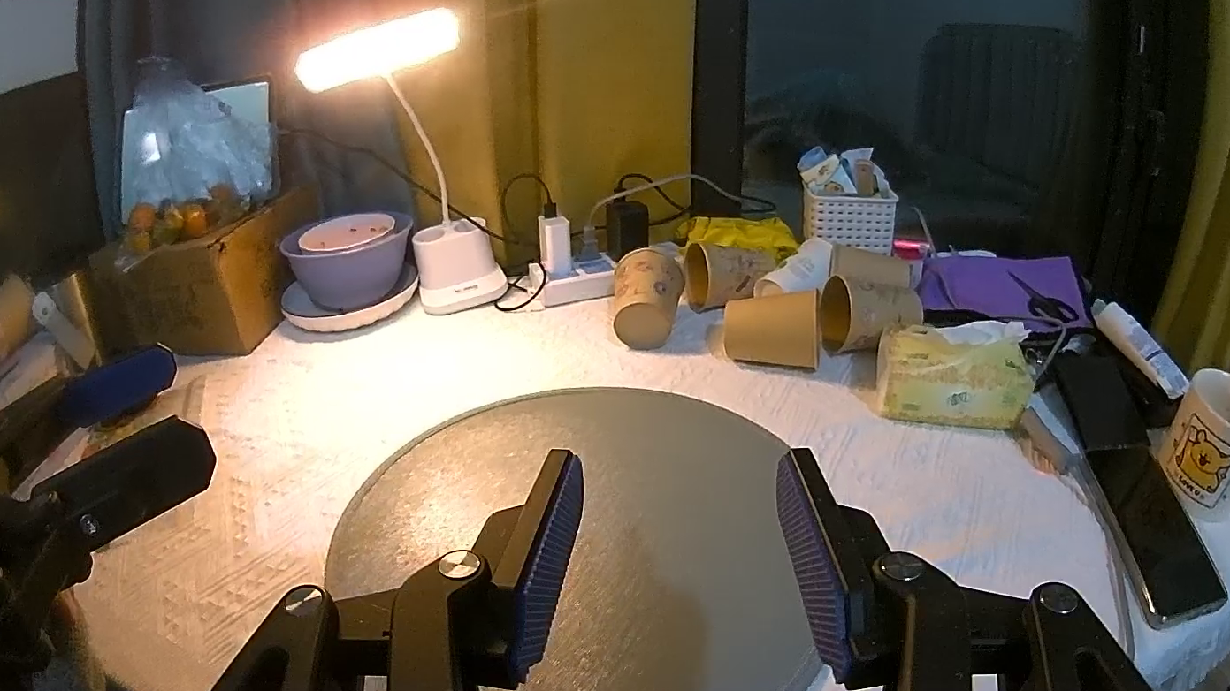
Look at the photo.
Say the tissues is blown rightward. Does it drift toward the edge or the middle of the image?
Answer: the edge
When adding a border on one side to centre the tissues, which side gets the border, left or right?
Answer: right
